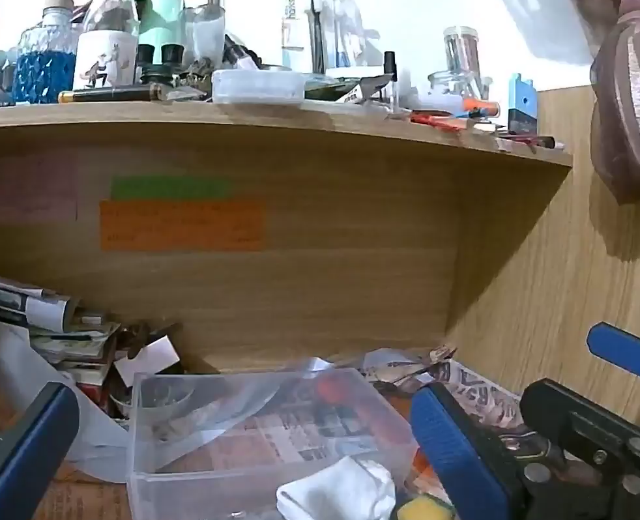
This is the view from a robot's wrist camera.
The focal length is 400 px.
Operator: depth of the spot at (373,207)
Robot: 54.8 centimeters
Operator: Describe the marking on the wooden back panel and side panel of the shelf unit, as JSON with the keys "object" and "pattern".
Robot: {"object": "wooden shelf panels", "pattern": "wood grain"}
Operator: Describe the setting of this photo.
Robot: It shows a cluttered wooden shelf unit, with bottles and small items on top and papers and a bin below.
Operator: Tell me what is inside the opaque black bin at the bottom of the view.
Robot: The bin there is not opaque black but clear plastic, with a crumpled white cloth at its front.
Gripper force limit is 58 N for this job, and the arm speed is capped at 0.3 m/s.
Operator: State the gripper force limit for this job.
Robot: 58 N
Operator: In this picture, how far from the camera is the white cloth near (340,496)?
Robot: 23.4 centimeters
